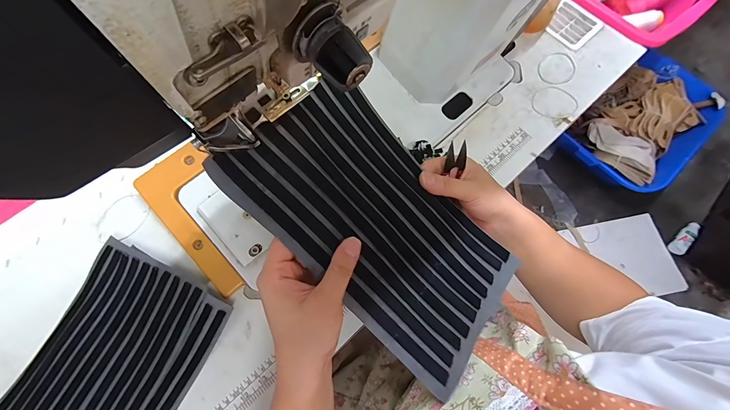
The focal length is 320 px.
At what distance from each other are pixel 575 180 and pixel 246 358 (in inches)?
51.62

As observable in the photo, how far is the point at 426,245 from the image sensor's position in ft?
0.972

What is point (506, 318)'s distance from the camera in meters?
0.446

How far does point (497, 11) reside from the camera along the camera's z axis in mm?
325

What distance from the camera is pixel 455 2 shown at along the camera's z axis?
0.324 meters

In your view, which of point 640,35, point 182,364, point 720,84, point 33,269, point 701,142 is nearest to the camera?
point 182,364

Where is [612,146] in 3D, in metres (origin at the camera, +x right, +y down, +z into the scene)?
(0.826, -0.195, 1.057)

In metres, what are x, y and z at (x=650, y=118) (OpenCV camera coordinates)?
(0.951, -0.289, 1.051)

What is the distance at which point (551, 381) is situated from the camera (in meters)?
0.227

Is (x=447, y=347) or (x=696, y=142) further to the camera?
(x=696, y=142)

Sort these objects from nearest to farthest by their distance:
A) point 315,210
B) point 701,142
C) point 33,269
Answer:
point 315,210
point 33,269
point 701,142

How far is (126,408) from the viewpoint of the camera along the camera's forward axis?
0.353 m

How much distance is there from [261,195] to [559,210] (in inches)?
48.94

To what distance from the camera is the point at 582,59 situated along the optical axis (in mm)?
502

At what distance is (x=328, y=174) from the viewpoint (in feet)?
0.864

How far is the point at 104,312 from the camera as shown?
376mm

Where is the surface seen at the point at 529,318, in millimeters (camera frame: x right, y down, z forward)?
(261, 180, 500)

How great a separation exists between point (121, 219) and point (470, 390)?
468mm

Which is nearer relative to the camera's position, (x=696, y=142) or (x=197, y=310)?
(x=197, y=310)

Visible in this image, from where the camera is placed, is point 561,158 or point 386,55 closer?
point 386,55

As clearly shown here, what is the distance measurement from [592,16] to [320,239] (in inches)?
23.67

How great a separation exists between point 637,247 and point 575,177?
314mm

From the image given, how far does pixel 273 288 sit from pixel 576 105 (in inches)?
19.98
